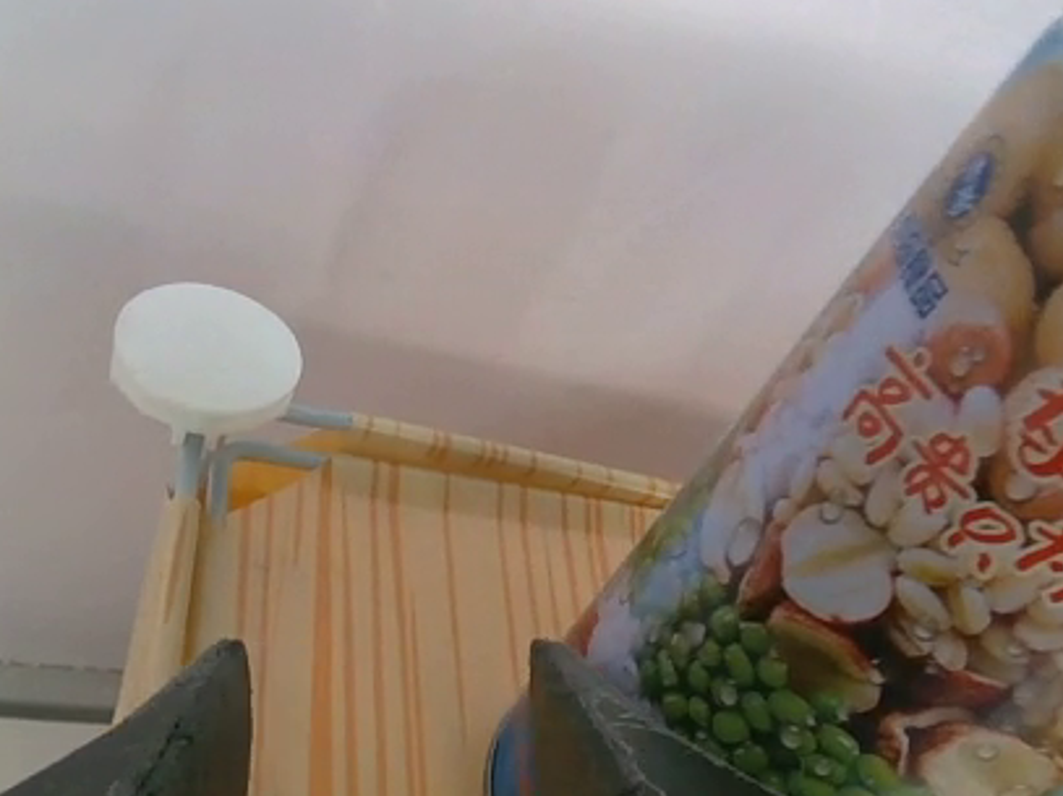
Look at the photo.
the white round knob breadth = 4 centimeters
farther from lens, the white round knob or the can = the white round knob
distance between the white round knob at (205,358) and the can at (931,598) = 14 centimeters
